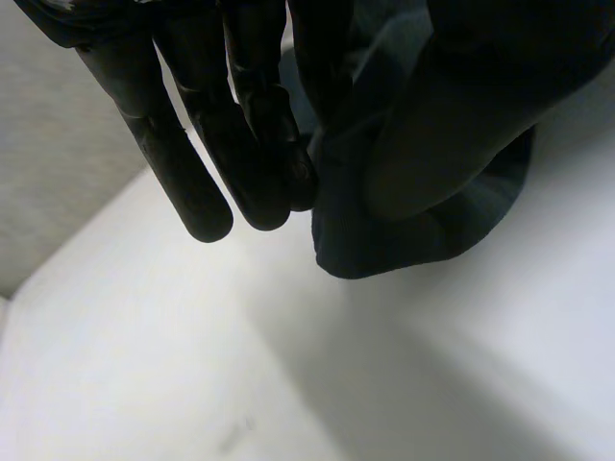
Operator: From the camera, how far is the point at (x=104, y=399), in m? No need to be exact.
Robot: about 0.31 meters
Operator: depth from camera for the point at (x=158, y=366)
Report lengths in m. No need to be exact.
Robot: about 0.30 meters
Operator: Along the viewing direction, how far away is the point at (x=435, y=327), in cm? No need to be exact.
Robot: about 19 centimeters
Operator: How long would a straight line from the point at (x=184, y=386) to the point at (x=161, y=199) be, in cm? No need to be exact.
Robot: about 33 centimeters
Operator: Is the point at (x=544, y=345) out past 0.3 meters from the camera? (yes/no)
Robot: no
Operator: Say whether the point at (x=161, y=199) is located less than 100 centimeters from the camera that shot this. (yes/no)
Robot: yes
